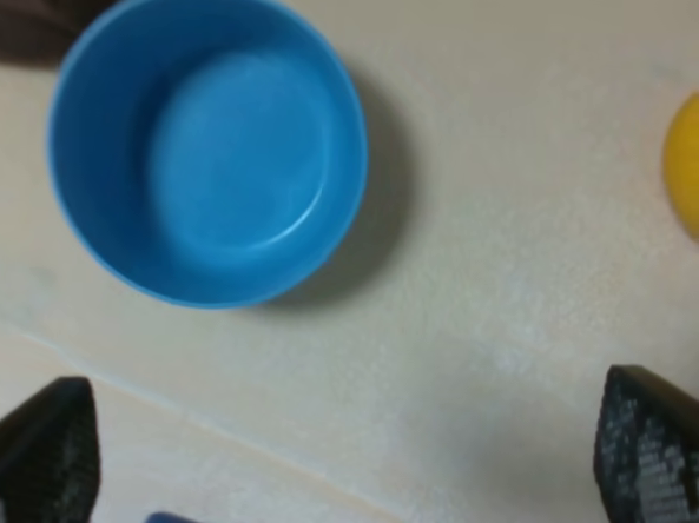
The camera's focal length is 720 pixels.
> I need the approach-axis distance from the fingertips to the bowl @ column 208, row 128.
About 7.8 in along the axis.
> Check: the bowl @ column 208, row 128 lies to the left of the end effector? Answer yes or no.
Yes.
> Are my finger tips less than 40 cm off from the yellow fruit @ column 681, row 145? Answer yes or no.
Yes.
